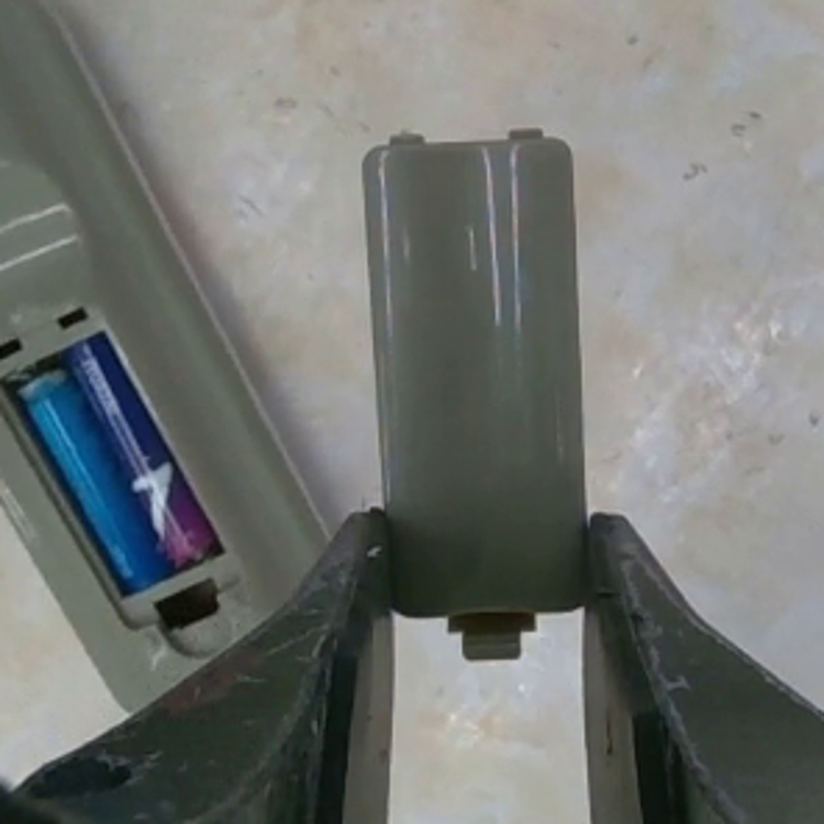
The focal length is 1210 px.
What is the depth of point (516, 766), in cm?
25.1
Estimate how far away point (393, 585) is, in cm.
13.7
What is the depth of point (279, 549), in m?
0.22
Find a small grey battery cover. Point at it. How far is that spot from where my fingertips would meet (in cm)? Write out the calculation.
Where the fingertips would meet: at (497, 534), depth ≈ 14.9 cm
Small grey battery cover: at (466, 199), depth ≈ 13.5 cm
Ahead = object depth − fingertip depth = 13.5 − 14.9 = -1.4 cm
Right of the fingertips ≈ -0.3 cm
Down from the fingertips ≈ -3.9 cm
Distance = √(ahead² + right² + down²) = √((-1.4)² + (-0.3)² + (-3.9)²) = 4.2 cm
